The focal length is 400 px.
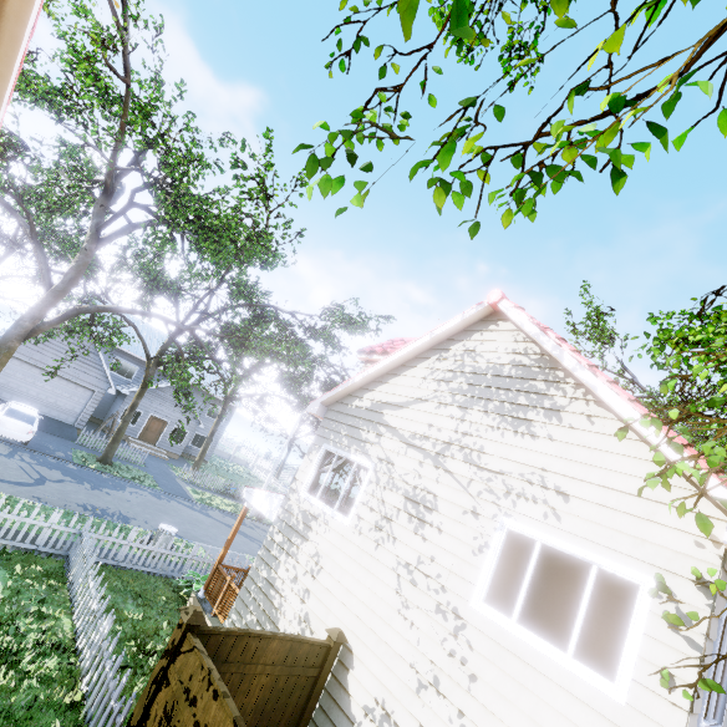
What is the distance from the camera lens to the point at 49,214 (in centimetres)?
1379

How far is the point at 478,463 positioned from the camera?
6950mm

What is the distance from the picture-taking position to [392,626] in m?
6.47

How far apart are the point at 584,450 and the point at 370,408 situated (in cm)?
474

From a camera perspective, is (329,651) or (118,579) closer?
(329,651)

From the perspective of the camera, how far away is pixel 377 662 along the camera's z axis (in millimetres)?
6344

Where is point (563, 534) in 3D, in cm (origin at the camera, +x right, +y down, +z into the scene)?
(278, 240, 557)

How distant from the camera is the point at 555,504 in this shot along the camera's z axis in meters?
5.82

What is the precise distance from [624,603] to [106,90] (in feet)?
62.1

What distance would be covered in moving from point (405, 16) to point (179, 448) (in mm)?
36216

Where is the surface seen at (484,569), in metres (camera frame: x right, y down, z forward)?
(1.83, 3.13, 5.99)

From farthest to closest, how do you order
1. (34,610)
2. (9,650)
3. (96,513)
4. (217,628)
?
1. (96,513)
2. (34,610)
3. (9,650)
4. (217,628)

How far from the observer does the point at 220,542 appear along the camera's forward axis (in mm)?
18092

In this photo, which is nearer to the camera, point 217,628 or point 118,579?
point 217,628

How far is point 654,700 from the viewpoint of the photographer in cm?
423

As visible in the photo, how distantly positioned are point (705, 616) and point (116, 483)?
22184 mm

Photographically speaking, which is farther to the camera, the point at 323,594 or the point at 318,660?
the point at 323,594

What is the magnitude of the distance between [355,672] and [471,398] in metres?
5.16

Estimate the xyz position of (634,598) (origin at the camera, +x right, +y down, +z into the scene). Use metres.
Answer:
(4.77, 4.16, 7.05)

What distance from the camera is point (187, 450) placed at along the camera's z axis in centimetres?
3615

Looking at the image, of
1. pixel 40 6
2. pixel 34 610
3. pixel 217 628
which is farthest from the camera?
pixel 34 610

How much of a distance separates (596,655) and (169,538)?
40.6ft

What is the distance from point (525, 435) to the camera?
6.65 meters
